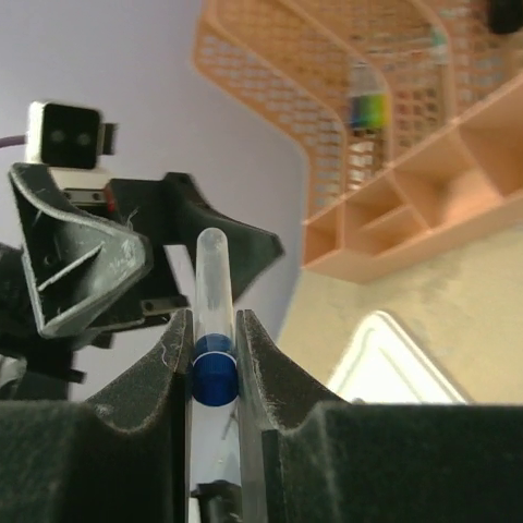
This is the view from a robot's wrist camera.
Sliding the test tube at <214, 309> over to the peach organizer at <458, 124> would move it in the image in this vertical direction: up.
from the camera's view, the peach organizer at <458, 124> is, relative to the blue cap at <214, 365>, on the right.
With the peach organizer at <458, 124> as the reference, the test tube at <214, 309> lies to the left in the picture.
